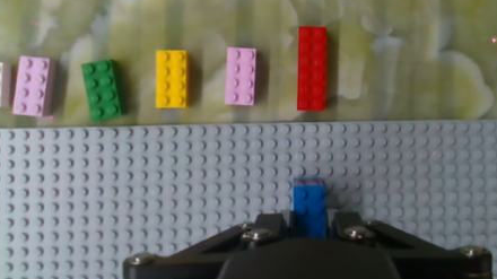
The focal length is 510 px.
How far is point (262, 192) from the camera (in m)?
0.28
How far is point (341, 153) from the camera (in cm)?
28.7
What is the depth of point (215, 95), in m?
0.29
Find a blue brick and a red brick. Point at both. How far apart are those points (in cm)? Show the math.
Blue brick: at (310, 200), depth ≈ 25.7 cm
Red brick: at (312, 66), depth ≈ 28.2 cm
Gap across the image ≈ 6.8 cm
Depth gap = 28.2 - 25.7 = 2.5 cm
Straight-line distance = √(gap across the image² + depth gap²) = √(6.8² + 2.5²) = 7.2 cm
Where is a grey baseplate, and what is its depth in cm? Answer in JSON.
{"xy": [123, 197], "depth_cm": 28.0}
